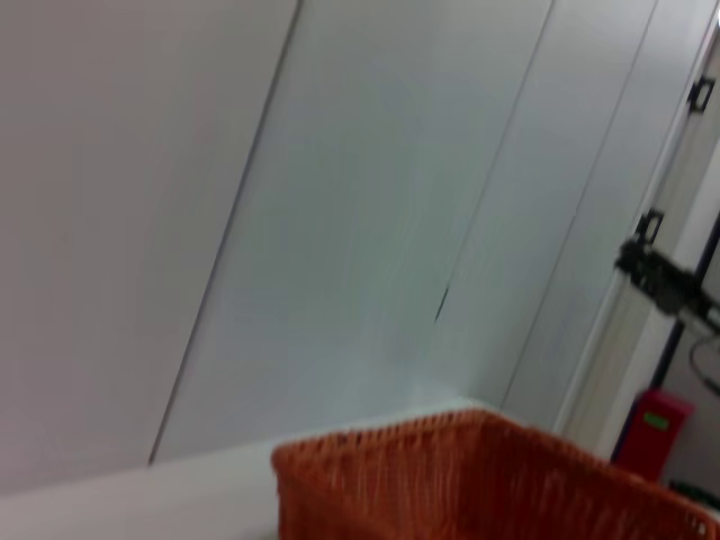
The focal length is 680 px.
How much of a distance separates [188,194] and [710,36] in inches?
38.66

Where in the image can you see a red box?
(653, 434)

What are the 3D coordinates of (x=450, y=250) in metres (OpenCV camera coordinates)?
(0.109, -0.025, 0.763)

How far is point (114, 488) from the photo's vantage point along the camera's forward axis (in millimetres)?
517

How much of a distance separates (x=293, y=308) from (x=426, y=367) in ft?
0.879

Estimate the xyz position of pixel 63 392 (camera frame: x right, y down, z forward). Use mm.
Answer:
(-194, 80, 465)

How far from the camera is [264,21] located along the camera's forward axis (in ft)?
1.579

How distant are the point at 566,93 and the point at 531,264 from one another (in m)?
0.227

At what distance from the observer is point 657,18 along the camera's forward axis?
0.954 metres

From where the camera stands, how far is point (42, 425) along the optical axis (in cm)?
46.2

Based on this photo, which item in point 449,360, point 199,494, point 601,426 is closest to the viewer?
point 199,494

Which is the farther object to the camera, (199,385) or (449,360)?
(449,360)

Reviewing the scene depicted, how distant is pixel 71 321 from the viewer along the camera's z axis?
0.450 m

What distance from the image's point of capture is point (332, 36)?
53.0cm

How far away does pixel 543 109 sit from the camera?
80.7cm

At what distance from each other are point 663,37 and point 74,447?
936mm

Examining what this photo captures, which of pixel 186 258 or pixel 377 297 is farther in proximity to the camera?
pixel 377 297

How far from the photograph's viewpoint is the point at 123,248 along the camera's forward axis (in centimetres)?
45.9
